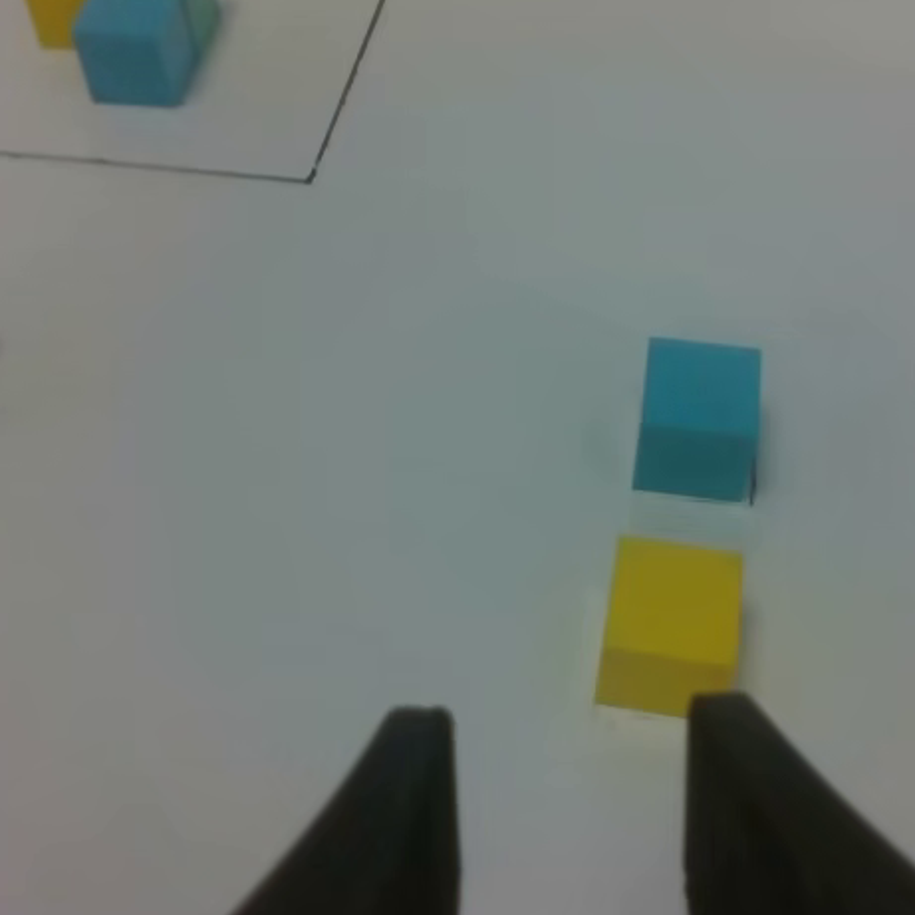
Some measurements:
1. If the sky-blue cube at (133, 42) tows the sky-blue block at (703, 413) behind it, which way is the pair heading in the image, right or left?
Left
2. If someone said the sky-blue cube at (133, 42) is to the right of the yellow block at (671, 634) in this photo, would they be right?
No
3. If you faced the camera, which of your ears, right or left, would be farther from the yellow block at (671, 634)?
Right
